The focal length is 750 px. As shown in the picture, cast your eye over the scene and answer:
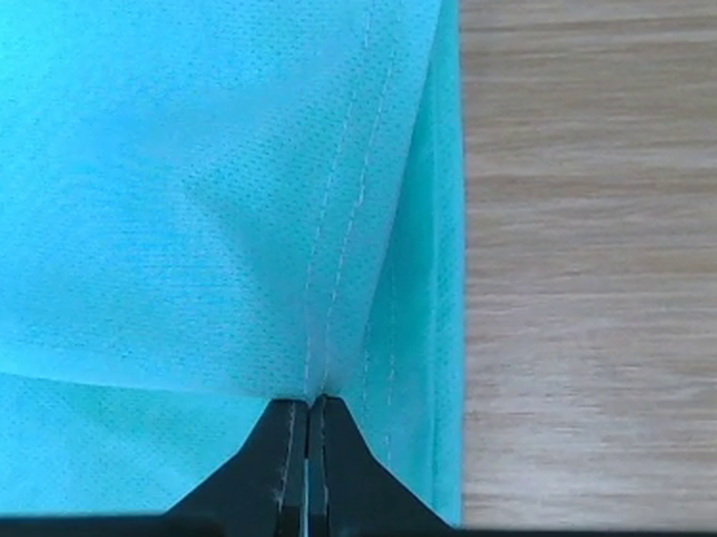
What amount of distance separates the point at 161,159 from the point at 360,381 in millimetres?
65

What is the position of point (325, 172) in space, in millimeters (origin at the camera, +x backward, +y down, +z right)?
(-159, -20, -7)

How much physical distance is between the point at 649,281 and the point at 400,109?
0.069 meters

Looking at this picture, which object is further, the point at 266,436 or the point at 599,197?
the point at 599,197

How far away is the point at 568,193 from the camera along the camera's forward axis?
0.572 feet

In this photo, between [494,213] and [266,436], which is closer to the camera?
[266,436]

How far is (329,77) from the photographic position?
158 millimetres

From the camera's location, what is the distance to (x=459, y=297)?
0.169m

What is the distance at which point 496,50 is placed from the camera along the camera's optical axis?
17.5 centimetres

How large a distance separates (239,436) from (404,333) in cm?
4.4

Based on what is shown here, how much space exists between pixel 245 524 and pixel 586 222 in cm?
12.0

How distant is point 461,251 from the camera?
17.0 cm

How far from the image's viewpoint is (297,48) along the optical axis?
6.25 inches

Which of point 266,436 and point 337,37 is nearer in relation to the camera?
point 266,436

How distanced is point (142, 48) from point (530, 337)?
10.8 centimetres

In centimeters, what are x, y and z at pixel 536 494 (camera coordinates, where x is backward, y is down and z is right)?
(-17.6, 5.3, 4.2)

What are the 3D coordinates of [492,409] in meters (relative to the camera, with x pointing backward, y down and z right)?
(-0.176, 0.033, 0.031)

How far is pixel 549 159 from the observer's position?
17.4 cm

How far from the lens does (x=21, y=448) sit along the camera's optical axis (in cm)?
17.3

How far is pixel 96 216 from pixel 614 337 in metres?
0.120

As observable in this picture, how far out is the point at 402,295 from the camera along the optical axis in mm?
167
